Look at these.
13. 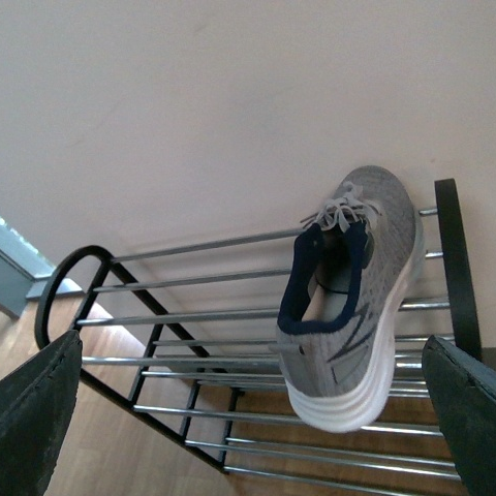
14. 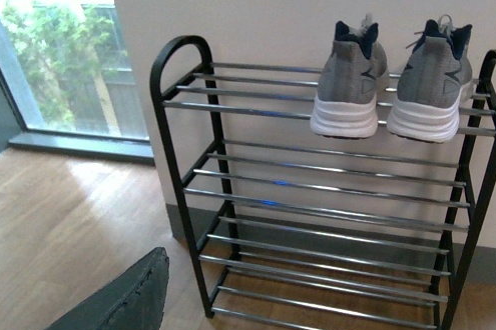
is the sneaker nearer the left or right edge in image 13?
right
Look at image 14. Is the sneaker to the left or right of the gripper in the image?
right
